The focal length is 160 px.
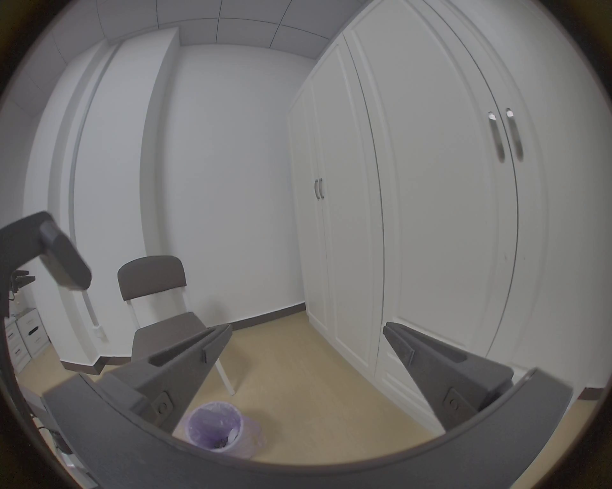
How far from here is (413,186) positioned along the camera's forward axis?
1.363 ft

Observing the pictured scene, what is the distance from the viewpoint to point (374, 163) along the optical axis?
524mm

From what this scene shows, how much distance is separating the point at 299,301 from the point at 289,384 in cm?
83.8

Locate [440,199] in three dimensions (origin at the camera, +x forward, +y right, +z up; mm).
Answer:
(352, 356, 120)

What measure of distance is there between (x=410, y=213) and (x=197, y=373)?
0.556m

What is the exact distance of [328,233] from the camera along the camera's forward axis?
88.1cm

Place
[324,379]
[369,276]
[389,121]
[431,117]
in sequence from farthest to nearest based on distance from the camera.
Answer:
[324,379], [369,276], [389,121], [431,117]

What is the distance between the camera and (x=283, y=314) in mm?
1515

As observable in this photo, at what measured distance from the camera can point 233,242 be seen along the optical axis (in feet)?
4.137

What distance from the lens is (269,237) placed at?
138.7 cm

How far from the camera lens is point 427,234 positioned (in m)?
0.405

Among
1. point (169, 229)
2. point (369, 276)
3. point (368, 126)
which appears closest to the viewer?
point (368, 126)

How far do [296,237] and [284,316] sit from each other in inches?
30.43

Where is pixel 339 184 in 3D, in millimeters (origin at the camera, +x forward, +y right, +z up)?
(724, 156, 277)

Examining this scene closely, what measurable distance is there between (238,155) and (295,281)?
4.001ft

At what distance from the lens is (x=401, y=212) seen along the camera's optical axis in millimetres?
473

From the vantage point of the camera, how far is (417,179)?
400mm

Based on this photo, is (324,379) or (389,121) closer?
(389,121)

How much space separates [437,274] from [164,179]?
5.473ft

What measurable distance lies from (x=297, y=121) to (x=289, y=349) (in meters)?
1.603

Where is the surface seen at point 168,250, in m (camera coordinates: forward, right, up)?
(1.040, -1.045, -0.044)

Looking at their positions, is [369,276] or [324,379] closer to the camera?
[369,276]

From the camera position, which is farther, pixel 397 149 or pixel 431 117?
pixel 397 149
